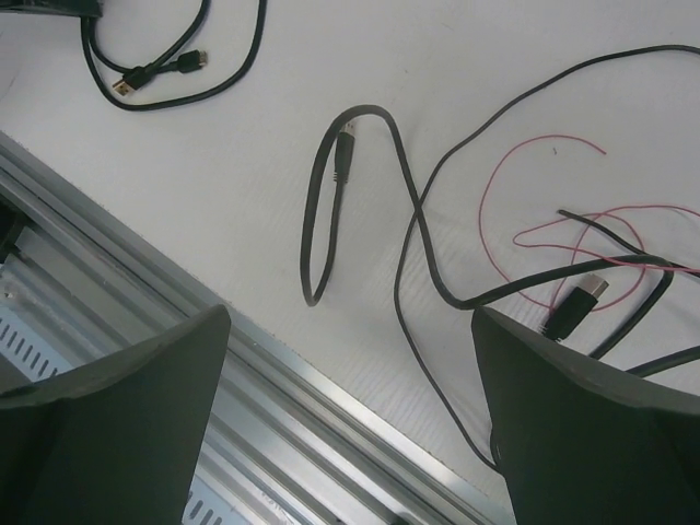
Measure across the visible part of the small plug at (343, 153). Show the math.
Real size ≈ 4.8 cm
Endpoints: (340, 183), (347, 123)
Size in the image = √((347 - 340)² + (183 - 123)²) = 60 px
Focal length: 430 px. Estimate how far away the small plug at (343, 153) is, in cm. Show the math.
Distance = focal length × real size / size in the image = 430 × 4.8 / 60 = 34.4 cm
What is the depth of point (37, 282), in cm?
38.7
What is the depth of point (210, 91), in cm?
35.2
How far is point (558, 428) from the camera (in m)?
0.088
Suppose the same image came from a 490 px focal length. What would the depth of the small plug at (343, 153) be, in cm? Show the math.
Distance = focal length × real size / size in the image = 490 × 4.8 / 60 = 39.2 cm
